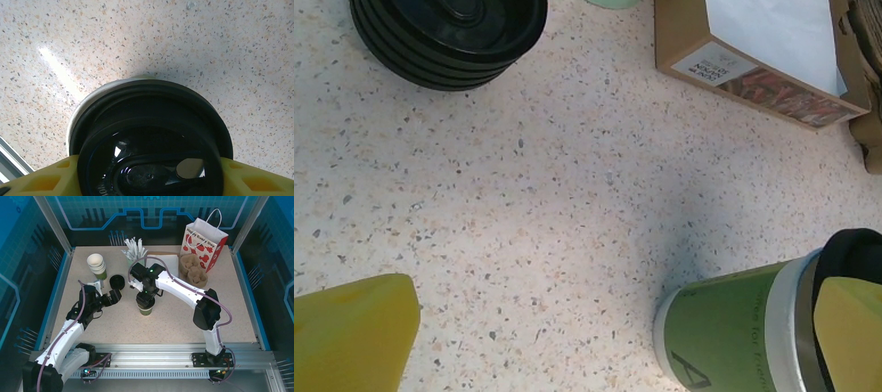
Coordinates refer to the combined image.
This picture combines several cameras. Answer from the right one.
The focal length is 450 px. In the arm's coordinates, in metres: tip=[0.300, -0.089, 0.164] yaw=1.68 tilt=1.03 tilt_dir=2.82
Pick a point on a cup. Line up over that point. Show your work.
Cup: at (735, 342)
Going straight down, the gripper lands at: (434, 315)
Error right in the image ≈ 0.123 m
Error up in the image ≈ -0.010 m
Image right, in the arm's axes = (cos(yaw), sin(yaw)) = (cos(1.68), sin(1.68)) = (-0.109, 0.994)
Image up, in the arm's axes = (-sin(yaw), cos(yaw)) = (-0.994, -0.109)
Move = error right × image right + error up × image up = 0.123 × (-0.109, 0.994) + (-0.010) × (-0.994, -0.109) = (-0.003, 0.123) m
Goal = tip + move = (0.300, -0.089) + (-0.003, 0.123) = (0.297, 0.034) m
Length of the move = √((-0.003)² + 0.123²) = 0.123 m
Lined up already (within 0.02 m)? 0.123 ≥ 0.02, so no
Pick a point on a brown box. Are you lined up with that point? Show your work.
Brown box: at (759, 11)
Going straight down, the gripper lands at: (434, 315)
Error right in the image ≈ 0.241 m
Error up in the image ≈ 0.269 m
Image right, in the arm's axes = (cos(yaw), sin(yaw)) = (cos(1.68), sin(1.68)) = (-0.109, 0.994)
Image up, in the arm's axes = (-sin(yaw), cos(yaw)) = (-0.994, -0.109)
Move = error right × image right + error up × image up = 0.241 × (-0.109, 0.994) + 0.269 × (-0.994, -0.109) = (-0.294, 0.210) m
Goal = tip + move = (0.300, -0.089) + (-0.294, 0.210) = (0.006, 0.121) m
Length of the move = √((-0.294)² + 0.210²) = 0.361 m
Lined up (within 0.02 m)? 0.361 ≥ 0.02, so no
